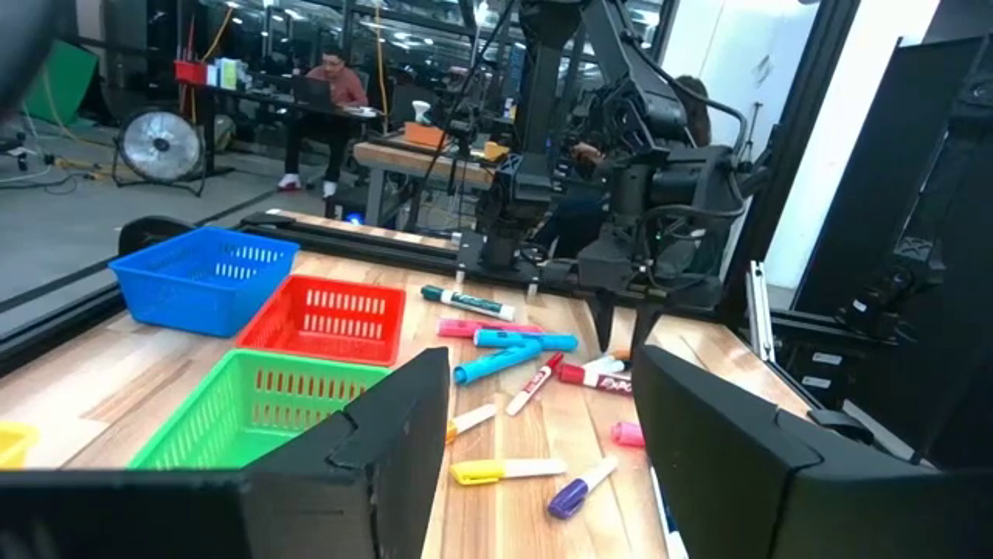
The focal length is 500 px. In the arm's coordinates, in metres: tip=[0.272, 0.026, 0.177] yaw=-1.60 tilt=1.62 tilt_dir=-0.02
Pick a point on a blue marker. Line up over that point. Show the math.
Blue marker: at (470, 371)
Where the gripper would land: below the picture
Offset right in the picture ≈ -0.016 m
Offset up in the picture ≈ 0.327 m
Picture right, in the arm's axes = (cos(yaw), sin(yaw)) = (cos(-1.60), sin(-1.60)) = (-0.029, -1.000)
Picture up, in the arm's axes = (-sin(yaw), cos(yaw)) = (1.000, -0.029)
Move = offset right × picture right + offset up × picture up = -0.016 × (-0.029, -1.000) + 0.327 × (1.000, -0.029) = (0.327, 0.007) m
New position = tip + move = (0.272, 0.026) + (0.327, 0.007) = (0.599, 0.033) m
Length of the move = √(0.327² + 0.007²) = 0.327 m
Lined up before moving (within 0.02 m)? 0.327 ≥ 0.02, so no
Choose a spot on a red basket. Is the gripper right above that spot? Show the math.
Red basket: at (326, 319)
Where the gripper would land: below the picture
Offset right in the picture ≈ -0.165 m
Offset up in the picture ≈ 0.369 m
Picture right, in the arm's axes = (cos(yaw), sin(yaw)) = (cos(-1.60), sin(-1.60)) = (-0.029, -1.000)
Picture up, in the arm's axes = (-sin(yaw), cos(yaw)) = (1.000, -0.029)
Move = offset right × picture right + offset up × picture up = -0.165 × (-0.029, -1.000) + 0.369 × (1.000, -0.029) = (0.374, 0.154) m
New position = tip + move = (0.272, 0.026) + (0.374, 0.154) = (0.646, 0.180) m
Length of the move = √(0.374² + 0.154²) = 0.404 m
Lined up (within 0.02 m)? 0.404 ≥ 0.02, so no
